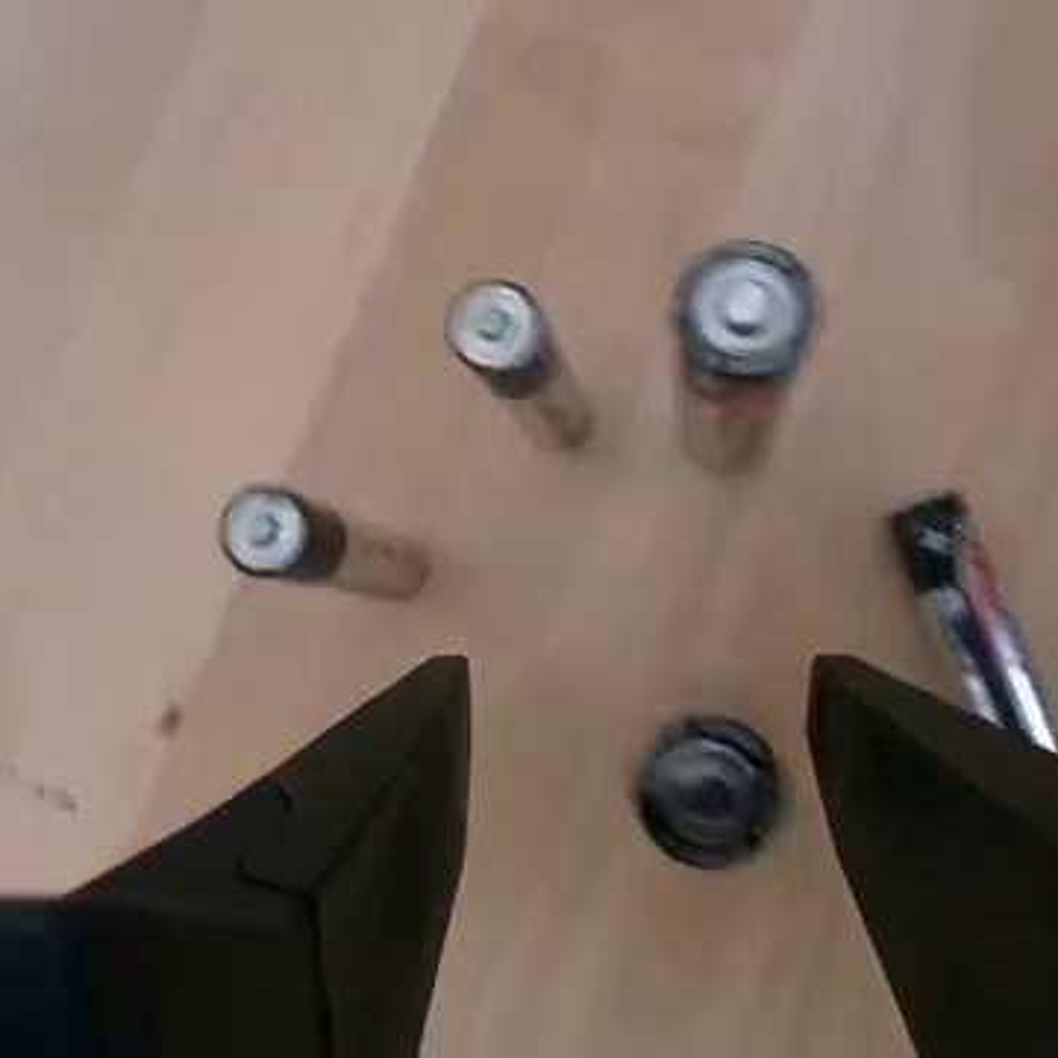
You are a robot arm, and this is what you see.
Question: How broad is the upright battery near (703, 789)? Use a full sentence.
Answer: The width of the upright battery near (703, 789) is 14 mm.

